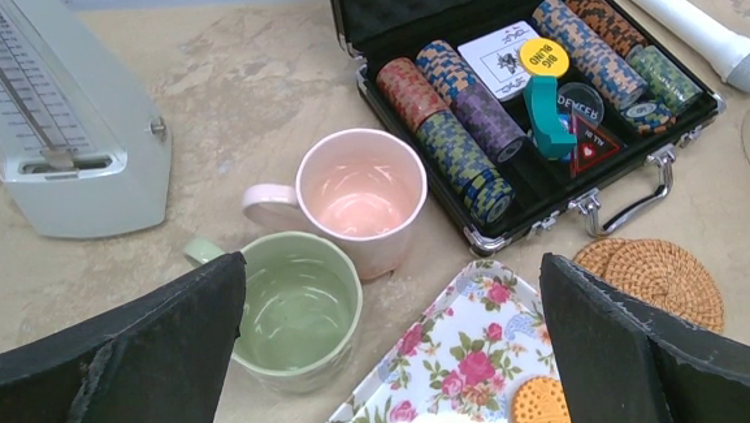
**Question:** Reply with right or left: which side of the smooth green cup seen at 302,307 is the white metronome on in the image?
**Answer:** Left.

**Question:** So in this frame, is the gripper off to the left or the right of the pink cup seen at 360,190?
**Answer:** Right.

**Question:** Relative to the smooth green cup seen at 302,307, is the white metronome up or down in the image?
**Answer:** Up.

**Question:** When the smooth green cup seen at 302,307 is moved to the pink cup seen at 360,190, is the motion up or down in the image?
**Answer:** Up.

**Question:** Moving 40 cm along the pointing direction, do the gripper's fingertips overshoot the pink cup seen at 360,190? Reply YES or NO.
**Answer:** YES.

